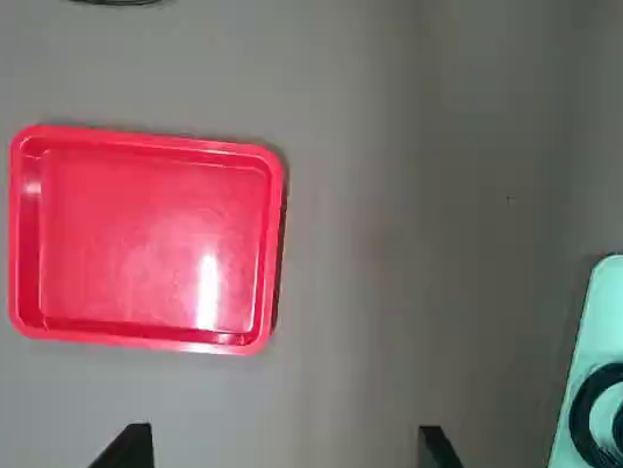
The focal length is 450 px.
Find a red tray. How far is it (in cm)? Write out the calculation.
Pixel: (143, 235)
Edges: (10, 229), (277, 251)
Span in the image = √((277 − 10)² + (251 − 229)²) = 268 px
Actual span ≈ 32.9 cm
Distance from the camera = focal length × actual span / span in the image = 450 × 32.9 / 268 = 55.2 cm
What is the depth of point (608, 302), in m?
0.61
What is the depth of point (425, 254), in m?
0.60
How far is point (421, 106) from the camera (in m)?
0.57
